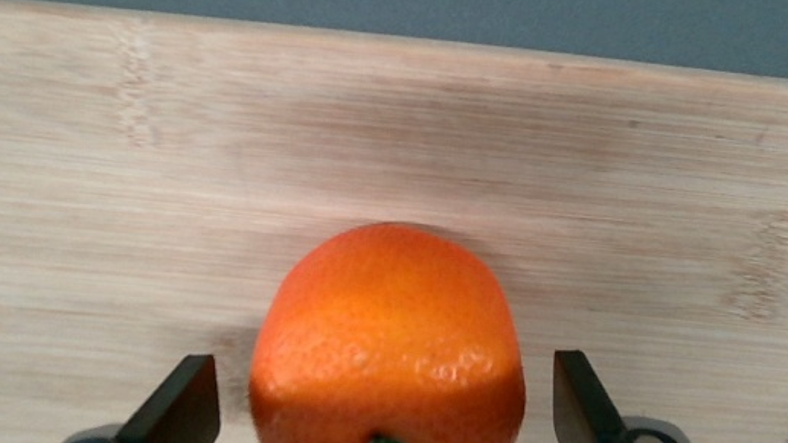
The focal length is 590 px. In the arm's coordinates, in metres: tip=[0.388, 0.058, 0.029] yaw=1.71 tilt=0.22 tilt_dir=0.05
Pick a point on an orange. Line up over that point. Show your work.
Orange: at (387, 390)
Where the gripper would land: (388, 392)
Error right in the image ≈ 0.004 m
Error up in the image ≈ 0.026 m
Image right, in the arm's axes = (cos(yaw), sin(yaw)) = (cos(1.71), sin(1.71)) = (-0.139, 0.990)
Image up, in the arm's axes = (-sin(yaw), cos(yaw)) = (-0.990, -0.139)
Move = error right × image right + error up × image up = 0.004 × (-0.139, 0.990) + 0.026 × (-0.990, -0.139) = (-0.026, 0.000) m
New position = tip + move = (0.388, 0.058) + (-0.026, 0.000) = (0.362, 0.058) m
Distance to move = √((-0.026)² + 0.000²) = 0.026 m
Already lined up (within 0.02 m)? 0.026 ≥ 0.02, so no
